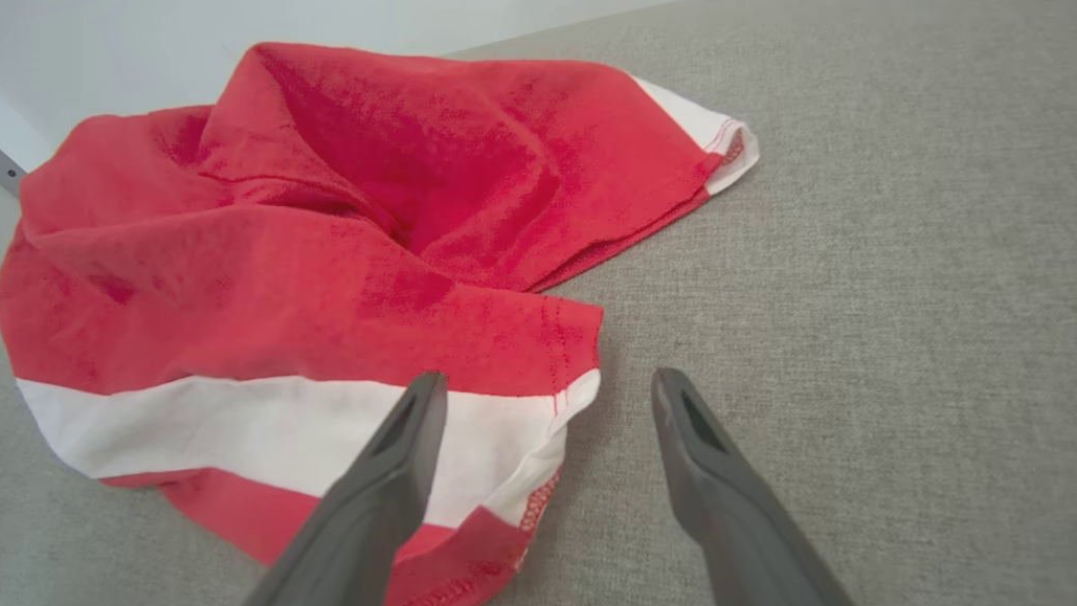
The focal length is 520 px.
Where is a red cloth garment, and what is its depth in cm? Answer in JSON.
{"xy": [289, 246], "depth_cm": 17.1}
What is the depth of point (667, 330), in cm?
16.1
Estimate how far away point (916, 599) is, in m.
0.11
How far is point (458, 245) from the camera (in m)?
0.20
